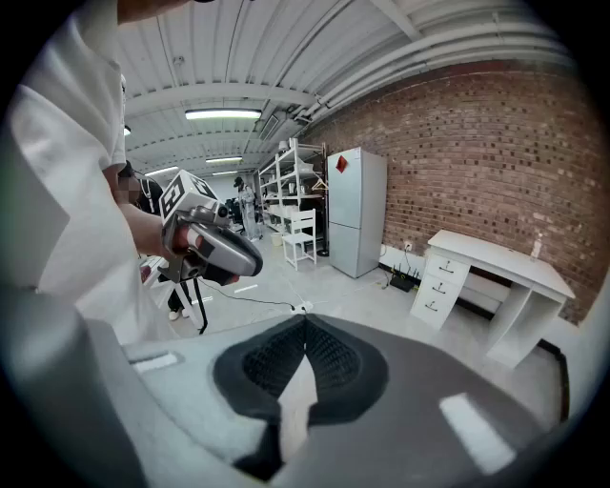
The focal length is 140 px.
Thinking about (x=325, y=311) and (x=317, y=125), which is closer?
(x=325, y=311)

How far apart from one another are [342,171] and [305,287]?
1487 mm

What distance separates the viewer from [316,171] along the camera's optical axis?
2.992 m

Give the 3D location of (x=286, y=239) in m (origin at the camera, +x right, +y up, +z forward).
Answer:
(-0.285, 0.037, 2.193)

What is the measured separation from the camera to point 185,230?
0.508ft

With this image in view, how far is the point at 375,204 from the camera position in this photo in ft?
5.334

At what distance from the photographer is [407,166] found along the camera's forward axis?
140.7 cm

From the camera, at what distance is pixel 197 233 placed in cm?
15.1

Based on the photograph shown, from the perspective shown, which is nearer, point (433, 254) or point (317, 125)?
point (433, 254)

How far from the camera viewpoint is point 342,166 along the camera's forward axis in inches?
60.50

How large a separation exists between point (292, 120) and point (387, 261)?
327.3cm

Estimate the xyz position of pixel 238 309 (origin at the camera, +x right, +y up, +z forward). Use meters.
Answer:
(-0.726, -0.737, 1.418)

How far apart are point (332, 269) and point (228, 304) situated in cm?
149.1

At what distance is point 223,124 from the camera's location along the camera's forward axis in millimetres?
2776

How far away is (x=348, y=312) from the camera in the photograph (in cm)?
131.1

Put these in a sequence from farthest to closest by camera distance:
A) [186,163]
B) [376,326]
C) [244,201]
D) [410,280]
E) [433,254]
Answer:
[186,163], [244,201], [410,280], [376,326], [433,254]

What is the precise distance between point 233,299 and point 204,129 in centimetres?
418.3

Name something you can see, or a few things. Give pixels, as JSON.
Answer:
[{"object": "drawers", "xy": [437, 285]}]
